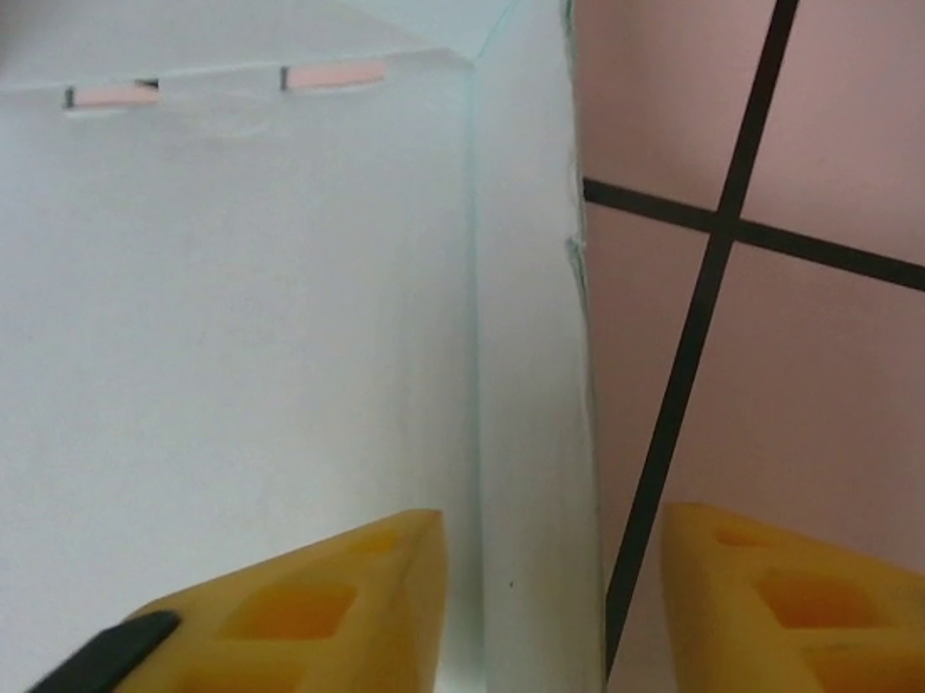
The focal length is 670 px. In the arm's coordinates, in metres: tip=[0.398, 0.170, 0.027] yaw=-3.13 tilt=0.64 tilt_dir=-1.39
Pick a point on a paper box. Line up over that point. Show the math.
Paper box: at (293, 310)
Where the gripper would land: (558, 532)
Gap right in the image ≈ -0.048 m
Gap up in the image ≈ 0.037 m
Image right, in the arm's axes = (cos(yaw), sin(yaw)) = (cos(-3.13), sin(-3.13)) = (-1.000, -0.012)
Image up, in the arm's axes = (-sin(yaw), cos(yaw)) = (0.012, -1.000)
Move = gap right · image right + gap up · image up = -0.048 · (-1.000, -0.012) + 0.037 · (0.012, -1.000) = (0.048, -0.036) m
Target = tip + move = (0.398, 0.170) + (0.048, -0.036) = (0.446, 0.134) m
Distance to move = √(0.048² + (-0.036)²) = 0.060 m
Lined up before moving (within 0.02 m)? 0.060 ≥ 0.02, so no
